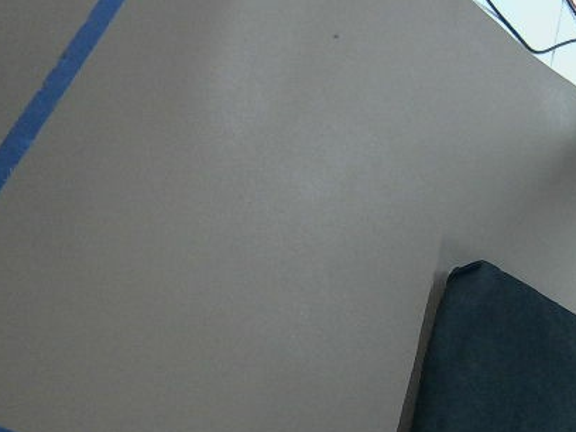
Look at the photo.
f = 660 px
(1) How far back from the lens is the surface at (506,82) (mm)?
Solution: The camera is 496 millimeters from the surface at (506,82).
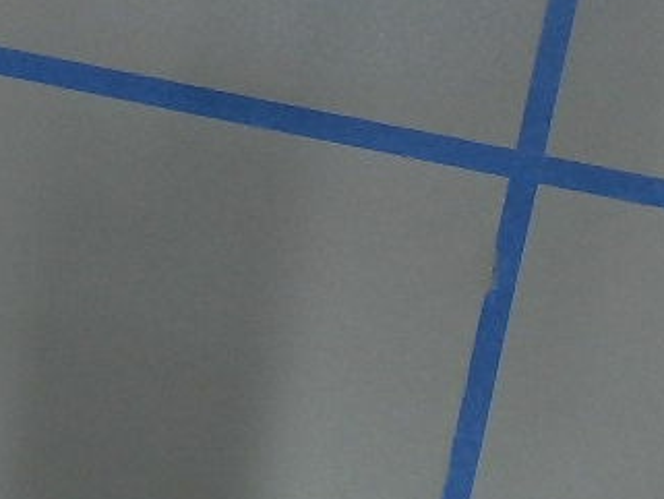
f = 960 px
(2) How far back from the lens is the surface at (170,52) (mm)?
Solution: The camera is 338 millimeters from the surface at (170,52).
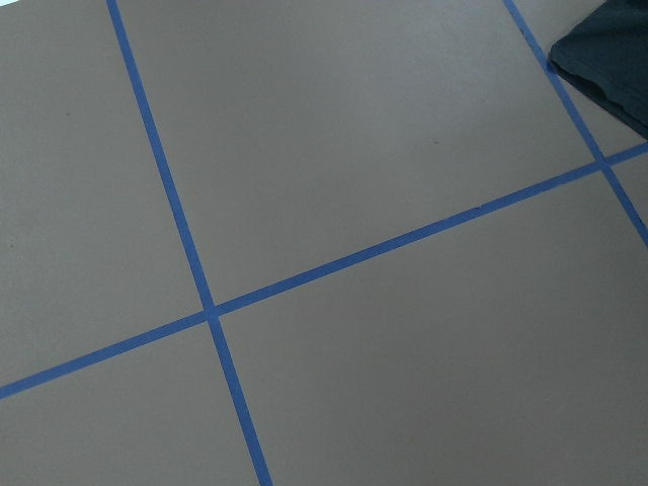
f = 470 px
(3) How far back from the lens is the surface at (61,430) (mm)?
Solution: The camera is 398 millimeters from the surface at (61,430).
